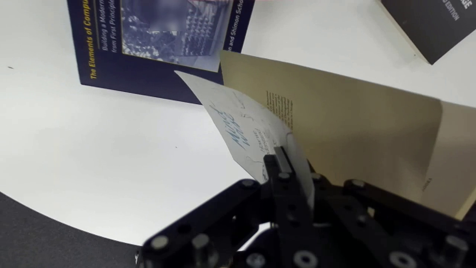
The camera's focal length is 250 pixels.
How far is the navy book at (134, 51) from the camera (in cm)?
35.3
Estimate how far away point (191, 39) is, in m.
0.357
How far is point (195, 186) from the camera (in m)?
0.663
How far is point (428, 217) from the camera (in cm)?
9.5
